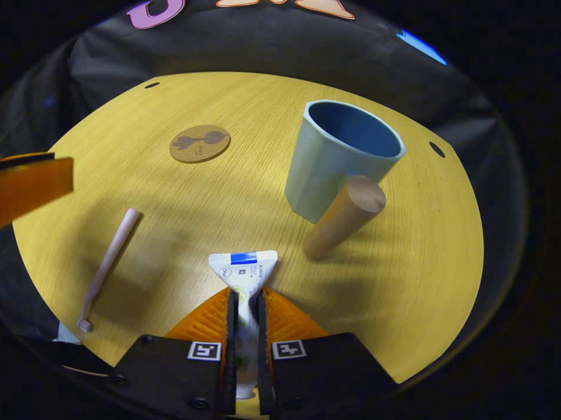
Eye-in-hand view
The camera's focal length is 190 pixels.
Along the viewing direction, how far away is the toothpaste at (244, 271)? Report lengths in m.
0.131 metres
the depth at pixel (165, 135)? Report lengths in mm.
237 millimetres
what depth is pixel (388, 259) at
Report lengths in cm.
18.1 centimetres
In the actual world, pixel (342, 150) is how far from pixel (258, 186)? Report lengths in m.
0.122 metres
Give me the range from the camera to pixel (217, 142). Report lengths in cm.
23.1 centimetres
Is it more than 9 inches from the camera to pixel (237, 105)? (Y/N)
Y
